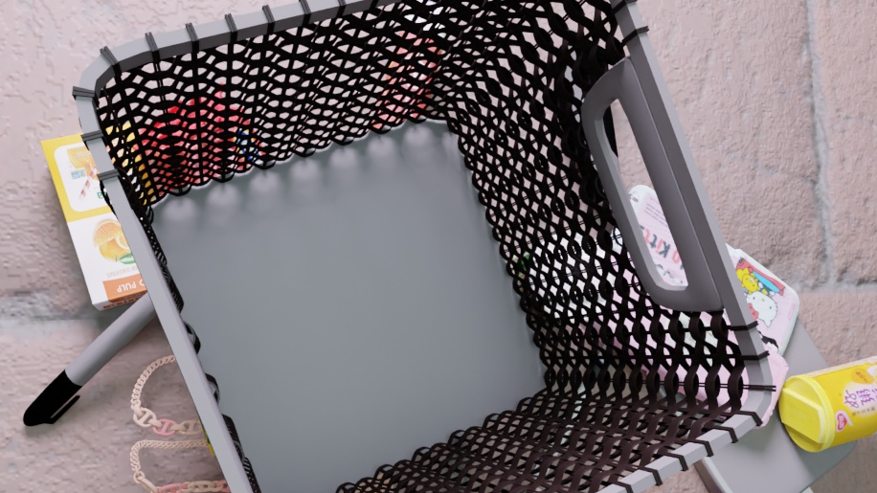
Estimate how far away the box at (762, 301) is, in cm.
76.3
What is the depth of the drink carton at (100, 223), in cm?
61.7
